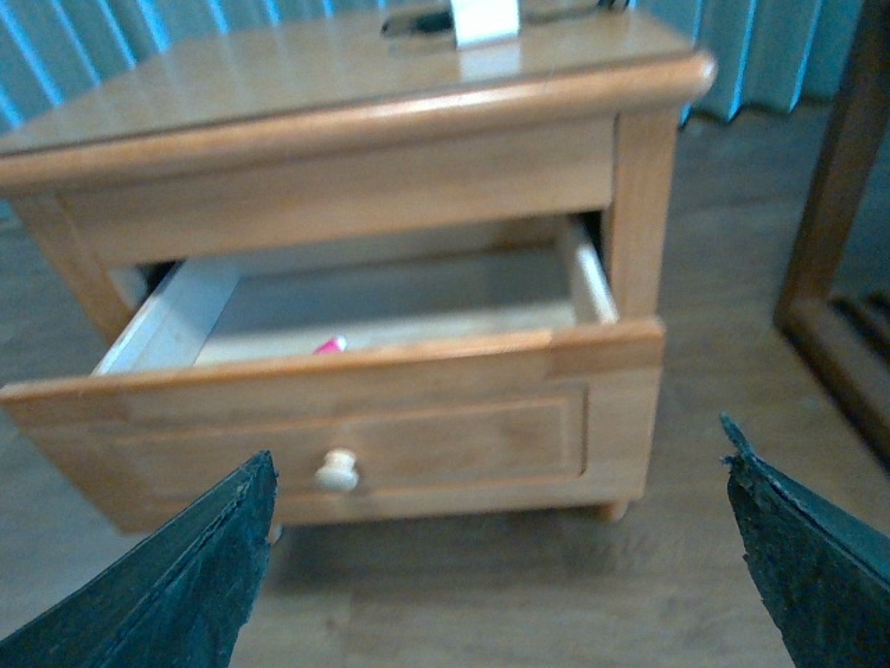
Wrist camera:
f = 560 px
How far ahead of the fingertips, in the direction they point, is the drawer @ column 417, row 418 (centimetres)?
Answer:
17.7 cm
Which side of the fingers is the drawer @ column 417, row 418 on, and how far over (centimetres)?
Answer:
2.5 cm left
